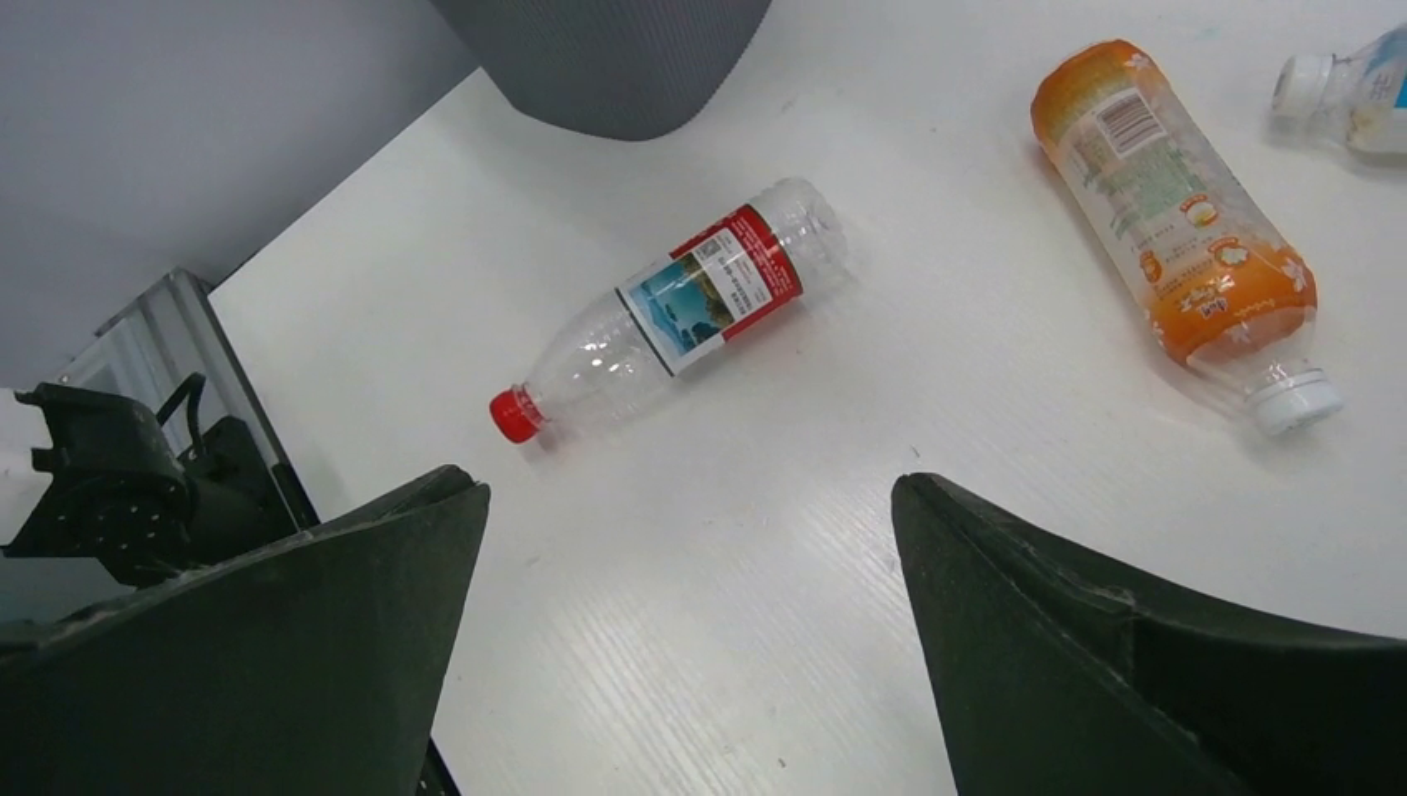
1. From the middle of the image, which direction, left or right, should a sideways sweep go so that it reaches the border having never met the cap at pixel (1296, 402)?
A. right
B. left
B
2. Sorting the image centre and the orange bottle at pixel (1218, 281) by x descending, which comes first, the object or the centre?
A. the object
B. the centre
A
3. If the cap at pixel (1296, 402) were pushed to the right in the image, would it end up nearer the photo's centre?
A. no
B. yes
A
4. Which of the orange bottle at pixel (1218, 281) or the cap at pixel (1296, 402) has the larger y coordinate if y increases upward in the image?
A. the orange bottle
B. the cap
A
